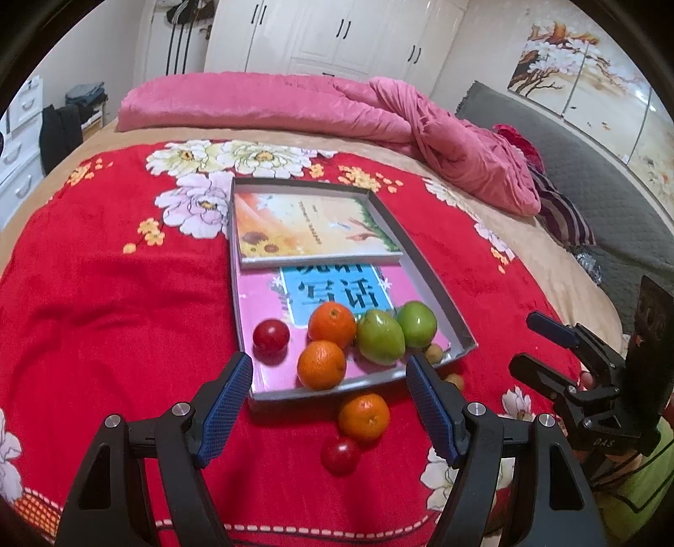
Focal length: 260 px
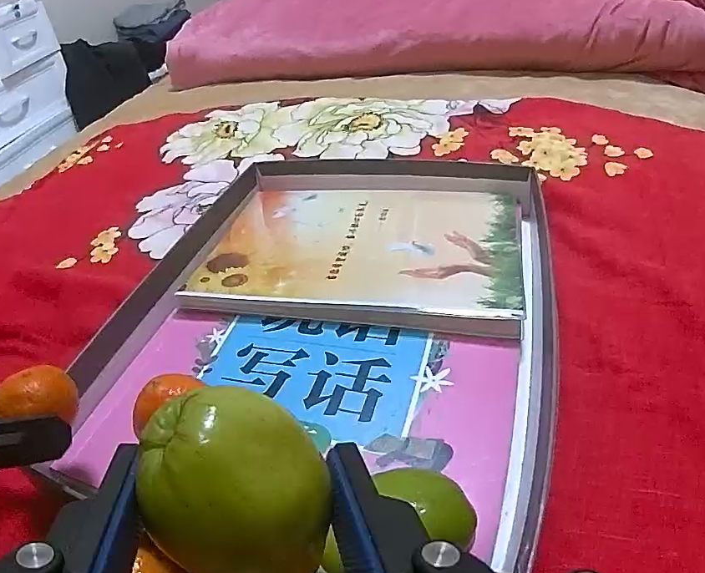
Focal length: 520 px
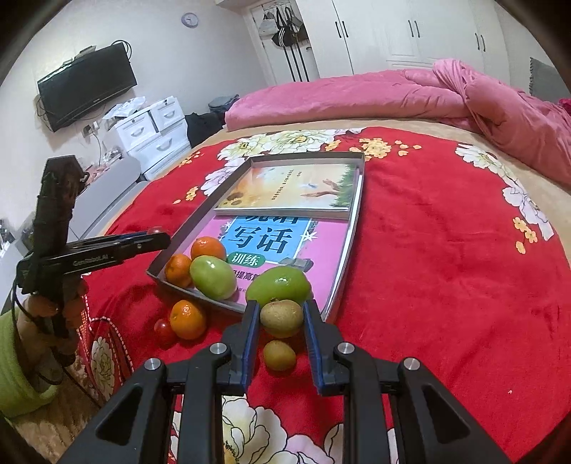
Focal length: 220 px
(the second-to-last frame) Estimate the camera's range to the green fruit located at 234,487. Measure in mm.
85

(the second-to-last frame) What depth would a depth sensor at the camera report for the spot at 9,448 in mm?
142

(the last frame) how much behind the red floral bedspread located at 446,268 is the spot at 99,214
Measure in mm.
734

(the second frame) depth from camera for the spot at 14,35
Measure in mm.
1155

